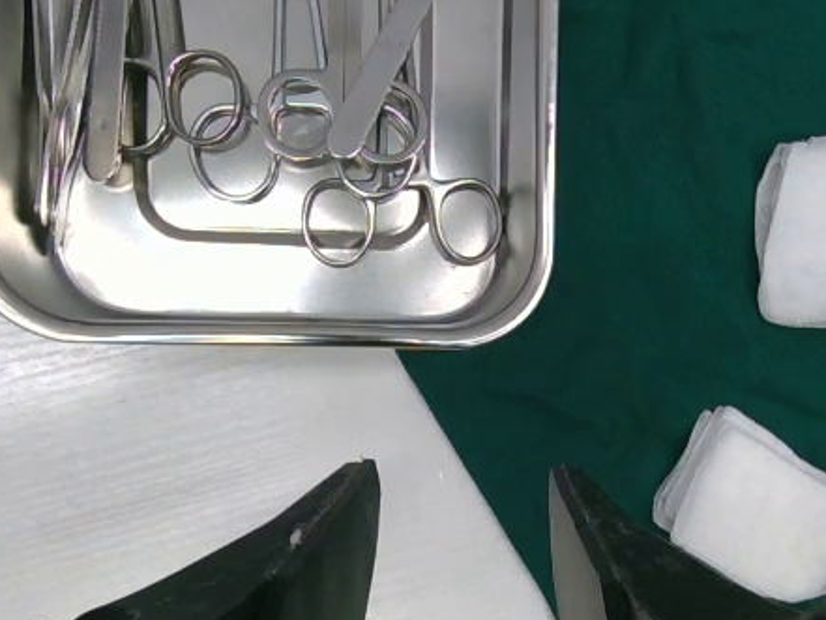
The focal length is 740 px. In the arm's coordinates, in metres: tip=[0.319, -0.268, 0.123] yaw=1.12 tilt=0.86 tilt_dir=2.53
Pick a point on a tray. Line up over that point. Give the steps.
Tray: pixel (150, 261)
Spot straight below the gripper: (417, 432)
Offset right in the image ≈ -0.086 m
Offset up in the image ≈ 0.057 m
Image right, in the arm's axes = (cos(yaw), sin(yaw)) = (cos(1.12), sin(1.12)) = (0.436, 0.900)
Image up, in the arm's axes = (-sin(yaw), cos(yaw)) = (-0.900, 0.436)
Move = offset right × image right + offset up × image up = -0.086 × (0.436, 0.900) + 0.057 × (-0.900, 0.436) = (-0.089, -0.053) m
New position = tip + move = (0.319, -0.268) + (-0.089, -0.053) = (0.230, -0.321) m
Length of the move = √((-0.089)² + (-0.053)²) = 0.104 m
Lined up before moving (within 0.02 m)? 0.104 ≥ 0.02, so no
